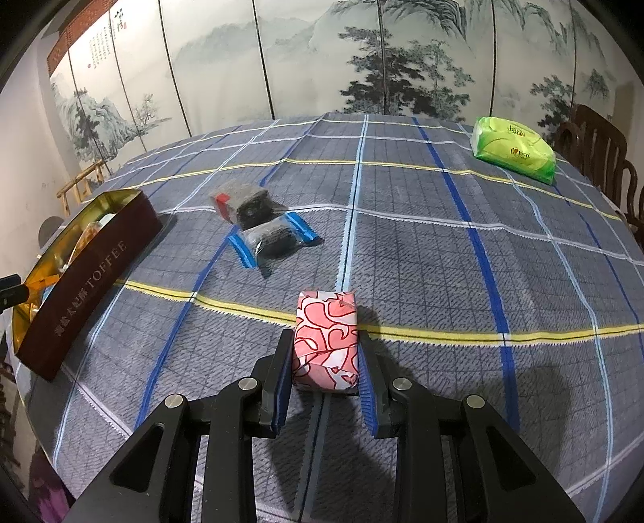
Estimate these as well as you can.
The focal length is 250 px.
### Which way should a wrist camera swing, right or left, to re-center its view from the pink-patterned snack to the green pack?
right

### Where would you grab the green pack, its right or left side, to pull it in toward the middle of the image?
left

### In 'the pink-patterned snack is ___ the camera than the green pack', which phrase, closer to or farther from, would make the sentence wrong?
farther from

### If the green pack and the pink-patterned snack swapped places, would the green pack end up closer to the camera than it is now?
yes

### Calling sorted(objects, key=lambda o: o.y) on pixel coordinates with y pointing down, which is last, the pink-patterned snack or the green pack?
the pink-patterned snack

